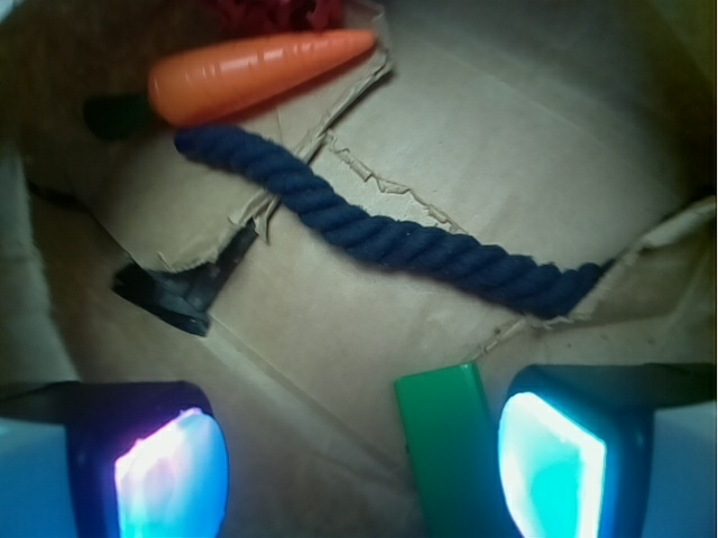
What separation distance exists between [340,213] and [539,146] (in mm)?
85

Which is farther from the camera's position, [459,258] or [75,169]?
[75,169]

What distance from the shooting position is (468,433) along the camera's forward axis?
125mm

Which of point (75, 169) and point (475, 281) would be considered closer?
point (475, 281)

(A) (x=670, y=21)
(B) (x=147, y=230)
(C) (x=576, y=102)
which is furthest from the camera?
(B) (x=147, y=230)

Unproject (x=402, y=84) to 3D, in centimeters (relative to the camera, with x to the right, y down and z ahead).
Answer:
(2.6, -8.0, 15.3)

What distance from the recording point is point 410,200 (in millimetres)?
151

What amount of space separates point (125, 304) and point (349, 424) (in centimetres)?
11.0

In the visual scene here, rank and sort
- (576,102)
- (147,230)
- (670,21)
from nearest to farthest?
(670,21) → (576,102) → (147,230)

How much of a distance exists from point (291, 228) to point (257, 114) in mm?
54

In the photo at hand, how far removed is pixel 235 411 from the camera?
15.5cm

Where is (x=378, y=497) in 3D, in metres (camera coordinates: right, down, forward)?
(0.015, 0.092, 0.148)

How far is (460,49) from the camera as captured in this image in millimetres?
149

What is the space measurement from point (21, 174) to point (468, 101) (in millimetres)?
167

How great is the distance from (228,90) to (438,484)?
172mm

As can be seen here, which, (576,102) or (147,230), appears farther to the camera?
(147,230)

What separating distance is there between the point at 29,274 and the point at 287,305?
91 mm

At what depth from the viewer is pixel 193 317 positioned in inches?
6.43

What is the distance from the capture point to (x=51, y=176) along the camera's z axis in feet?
0.535

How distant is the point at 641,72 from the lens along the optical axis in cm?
12.8

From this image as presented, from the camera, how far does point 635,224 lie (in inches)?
5.37

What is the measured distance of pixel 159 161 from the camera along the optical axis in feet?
0.556

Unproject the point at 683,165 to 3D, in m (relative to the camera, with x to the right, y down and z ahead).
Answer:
(0.135, -0.043, 0.132)
